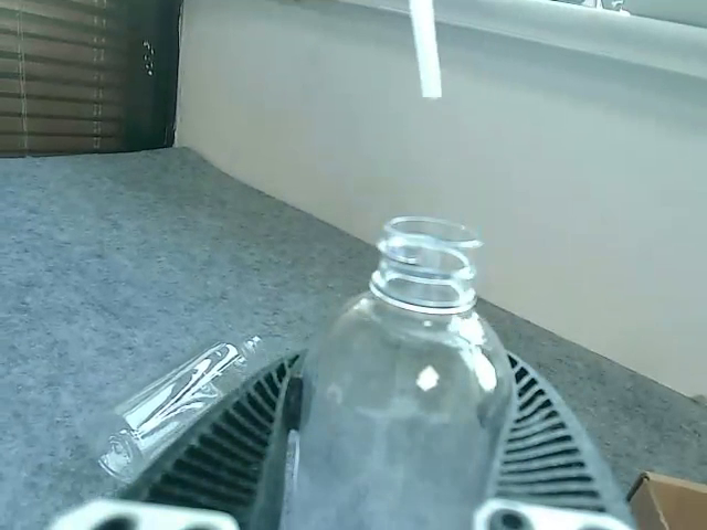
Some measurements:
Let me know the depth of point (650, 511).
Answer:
Roughly 252 mm.
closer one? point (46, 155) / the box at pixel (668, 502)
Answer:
The box at pixel (668, 502) is in front.
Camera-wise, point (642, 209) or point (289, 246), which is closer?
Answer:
Point (642, 209) is closer.
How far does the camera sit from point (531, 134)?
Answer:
About 445 mm from the camera.
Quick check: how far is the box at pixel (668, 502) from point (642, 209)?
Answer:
Best guess: 234 mm.
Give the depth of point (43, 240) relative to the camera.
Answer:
435 mm, roughly.
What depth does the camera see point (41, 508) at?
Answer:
Depth: 225 mm.
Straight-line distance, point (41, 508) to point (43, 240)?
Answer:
281 mm
